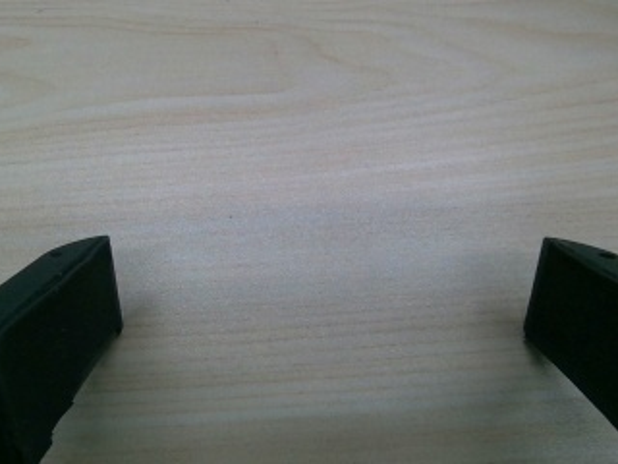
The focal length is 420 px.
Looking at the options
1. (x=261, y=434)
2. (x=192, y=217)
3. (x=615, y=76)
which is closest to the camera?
(x=261, y=434)

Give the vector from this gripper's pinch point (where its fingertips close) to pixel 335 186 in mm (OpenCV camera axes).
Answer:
(4, -20, 3)

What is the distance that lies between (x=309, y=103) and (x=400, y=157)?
0.106 ft

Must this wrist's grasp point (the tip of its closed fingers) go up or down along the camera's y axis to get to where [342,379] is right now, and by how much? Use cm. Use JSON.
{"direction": "down", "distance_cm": 2.6}

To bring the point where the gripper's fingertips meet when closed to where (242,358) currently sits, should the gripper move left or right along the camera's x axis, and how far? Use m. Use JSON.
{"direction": "left", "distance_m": 0.019}

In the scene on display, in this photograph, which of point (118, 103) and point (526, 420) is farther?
point (118, 103)

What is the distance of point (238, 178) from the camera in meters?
0.12

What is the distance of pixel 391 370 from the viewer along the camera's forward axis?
97 millimetres

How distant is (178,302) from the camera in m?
0.10

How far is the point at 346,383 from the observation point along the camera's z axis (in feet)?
0.31

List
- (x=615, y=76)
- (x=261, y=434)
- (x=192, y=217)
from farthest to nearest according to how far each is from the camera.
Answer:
(x=615, y=76) > (x=192, y=217) > (x=261, y=434)

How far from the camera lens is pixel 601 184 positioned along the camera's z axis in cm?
12.1

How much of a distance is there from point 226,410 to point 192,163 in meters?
0.07

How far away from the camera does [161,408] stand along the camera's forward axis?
91 mm

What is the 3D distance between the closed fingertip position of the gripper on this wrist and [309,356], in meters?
0.03

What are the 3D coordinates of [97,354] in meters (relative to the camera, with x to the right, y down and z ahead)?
(-0.040, 0.023, 0.077)

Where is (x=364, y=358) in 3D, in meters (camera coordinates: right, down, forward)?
(0.013, 0.029, 0.098)

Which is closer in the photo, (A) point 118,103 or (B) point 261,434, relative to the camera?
(B) point 261,434

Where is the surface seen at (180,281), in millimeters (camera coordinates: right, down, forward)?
(-32, 12, 103)

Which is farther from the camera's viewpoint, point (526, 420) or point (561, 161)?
point (561, 161)

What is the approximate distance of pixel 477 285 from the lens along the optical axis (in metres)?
0.11

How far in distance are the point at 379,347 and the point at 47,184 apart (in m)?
0.10

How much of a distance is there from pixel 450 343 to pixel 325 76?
0.09 metres

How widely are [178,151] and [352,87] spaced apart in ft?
0.19

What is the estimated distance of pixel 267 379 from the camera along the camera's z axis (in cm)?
9.4

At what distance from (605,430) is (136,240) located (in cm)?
11.7

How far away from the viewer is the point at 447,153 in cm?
12.3
